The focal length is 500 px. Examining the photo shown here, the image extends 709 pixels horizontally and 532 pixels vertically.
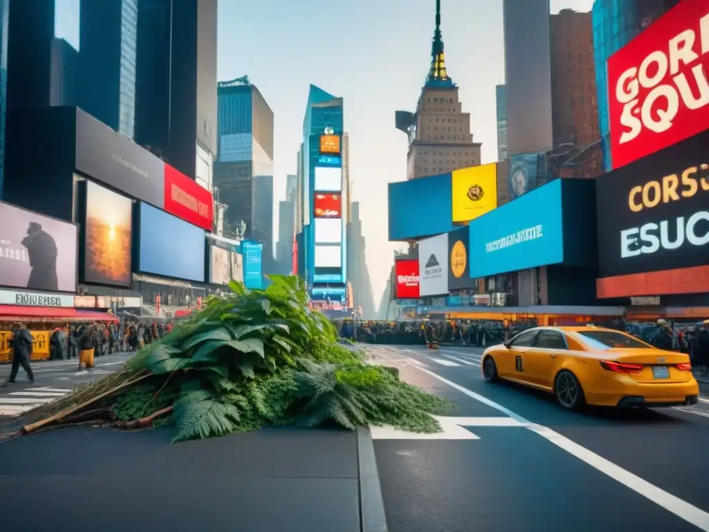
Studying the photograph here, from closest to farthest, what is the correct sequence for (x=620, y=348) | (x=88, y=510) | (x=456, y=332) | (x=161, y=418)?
1. (x=88, y=510)
2. (x=161, y=418)
3. (x=620, y=348)
4. (x=456, y=332)

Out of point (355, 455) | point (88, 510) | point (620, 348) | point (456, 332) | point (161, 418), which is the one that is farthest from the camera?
point (456, 332)

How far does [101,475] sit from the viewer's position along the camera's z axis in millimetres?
4438

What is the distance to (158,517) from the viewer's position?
3.54m

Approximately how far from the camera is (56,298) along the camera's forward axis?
36062mm

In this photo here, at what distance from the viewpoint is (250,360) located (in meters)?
6.61

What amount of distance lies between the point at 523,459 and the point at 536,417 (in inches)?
100

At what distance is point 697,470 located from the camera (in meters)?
5.06

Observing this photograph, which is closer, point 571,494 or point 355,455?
point 571,494

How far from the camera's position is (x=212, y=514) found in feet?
11.8

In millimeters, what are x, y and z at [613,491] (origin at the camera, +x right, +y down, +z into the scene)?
(2279, 1986, 4375)

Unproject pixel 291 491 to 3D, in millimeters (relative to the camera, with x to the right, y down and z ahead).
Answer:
(-520, 1850, 4074)

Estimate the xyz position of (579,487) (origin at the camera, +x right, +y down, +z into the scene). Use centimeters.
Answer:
(203, 199, 448)

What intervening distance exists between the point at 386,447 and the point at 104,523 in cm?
323

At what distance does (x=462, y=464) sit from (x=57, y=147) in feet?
165

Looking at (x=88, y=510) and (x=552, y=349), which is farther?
(x=552, y=349)

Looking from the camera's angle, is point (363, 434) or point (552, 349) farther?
point (552, 349)

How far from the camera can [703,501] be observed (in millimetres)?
4160

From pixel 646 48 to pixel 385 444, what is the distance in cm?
2900

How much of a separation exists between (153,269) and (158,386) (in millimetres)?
53485

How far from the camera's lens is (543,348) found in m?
9.30

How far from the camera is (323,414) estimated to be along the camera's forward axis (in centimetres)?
629

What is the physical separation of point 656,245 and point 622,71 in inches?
473
